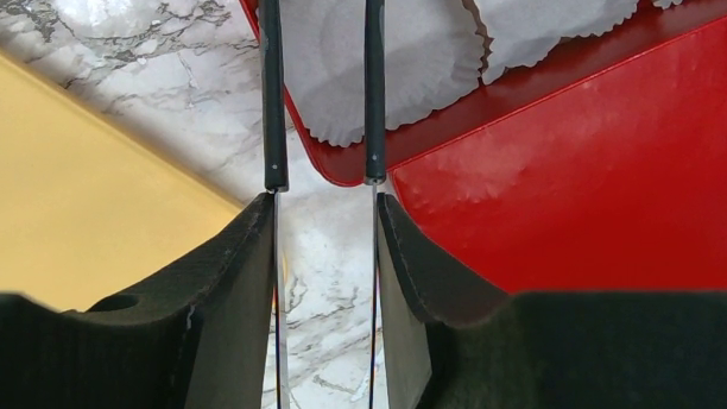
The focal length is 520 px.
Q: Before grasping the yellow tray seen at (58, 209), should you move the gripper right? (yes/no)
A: No.
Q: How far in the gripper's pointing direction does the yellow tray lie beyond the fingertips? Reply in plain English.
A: The axial distance from the jaws to the yellow tray is 0.044 m.
